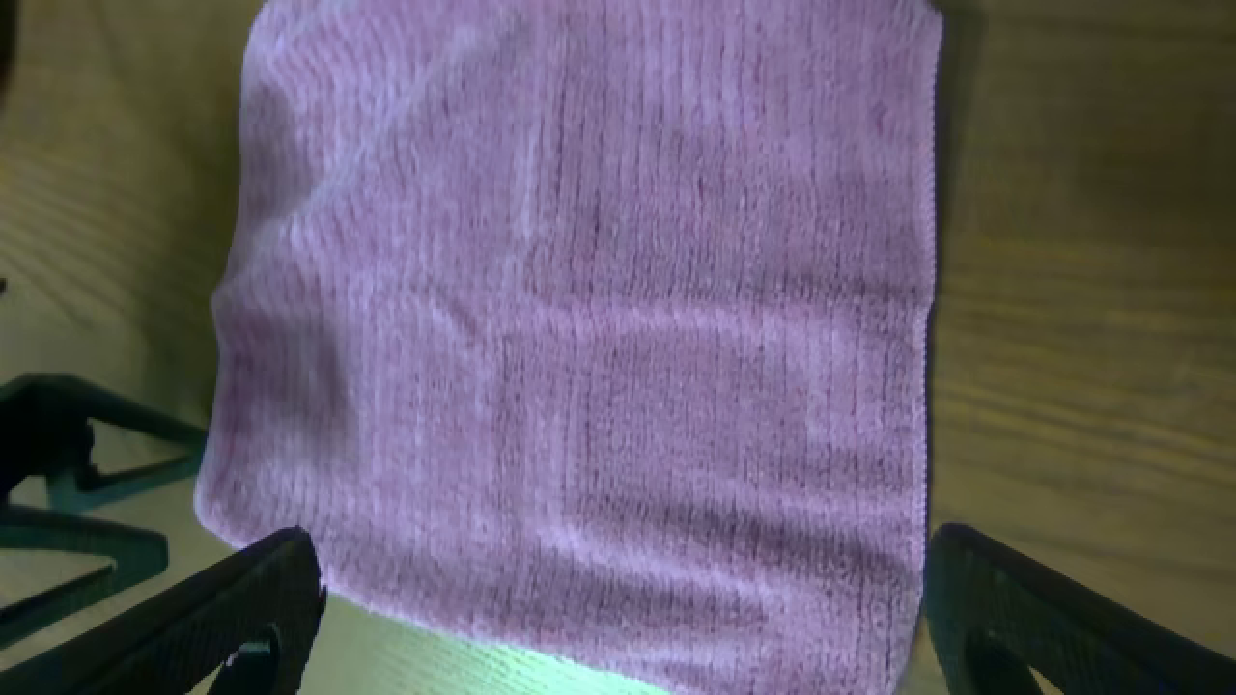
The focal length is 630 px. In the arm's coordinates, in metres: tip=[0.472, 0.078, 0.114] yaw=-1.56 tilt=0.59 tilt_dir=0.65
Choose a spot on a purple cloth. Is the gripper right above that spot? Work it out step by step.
Purple cloth: pixel (572, 300)
Going straight down, the gripper lands at: (751, 462)
Error right in the image ≈ -0.064 m
Error up in the image ≈ 0.056 m
Image right, in the arm's axes = (cos(yaw), sin(yaw)) = (cos(-1.56), sin(-1.56)) = (0.011, -1.000)
Image up, in the arm's axes = (-sin(yaw), cos(yaw)) = (1.000, 0.011)
Move = error right * image right + error up * image up = -0.064 * (0.011, -1.000) + 0.056 * (1.000, 0.011) = (0.055, 0.065) m
New position = tip + move = (0.472, 0.078) + (0.055, 0.065) = (0.527, 0.143) m
Length of the move = sqrt(0.055^2 + 0.065^2) = 0.085 m
Lined up (within 0.02 m)? 0.085 >= 0.02, so no
